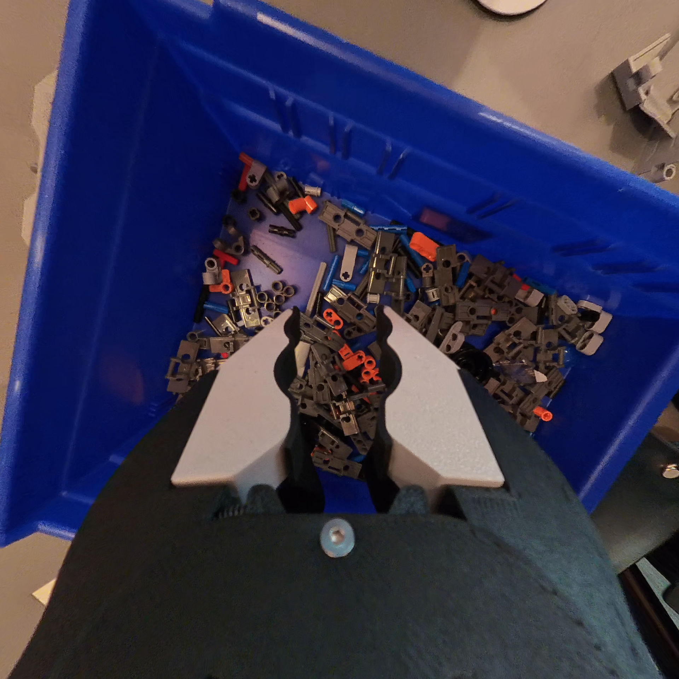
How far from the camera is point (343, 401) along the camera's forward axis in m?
0.197

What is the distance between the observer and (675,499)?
20.9 centimetres

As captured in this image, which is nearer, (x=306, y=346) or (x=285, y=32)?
(x=285, y=32)

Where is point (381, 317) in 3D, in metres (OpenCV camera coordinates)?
(0.019, -0.010, 0.125)

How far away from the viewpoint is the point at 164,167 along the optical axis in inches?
4.81

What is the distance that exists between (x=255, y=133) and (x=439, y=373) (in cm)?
14.2

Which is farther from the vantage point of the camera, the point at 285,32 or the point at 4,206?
the point at 4,206

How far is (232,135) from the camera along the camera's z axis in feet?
0.493

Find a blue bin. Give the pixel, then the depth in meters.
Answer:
[154,227], 0.130 meters

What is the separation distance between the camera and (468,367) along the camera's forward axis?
19.1cm

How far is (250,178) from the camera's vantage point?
0.171 metres

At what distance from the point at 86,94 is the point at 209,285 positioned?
10.9cm

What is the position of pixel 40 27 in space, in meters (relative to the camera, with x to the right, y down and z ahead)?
(-0.169, -0.176, 0.161)

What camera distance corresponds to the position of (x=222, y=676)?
0.036 meters

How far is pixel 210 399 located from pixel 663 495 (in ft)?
1.037

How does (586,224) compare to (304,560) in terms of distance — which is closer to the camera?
(304,560)

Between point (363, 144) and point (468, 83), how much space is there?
0.367 ft

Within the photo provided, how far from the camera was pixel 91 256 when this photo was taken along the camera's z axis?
107 millimetres
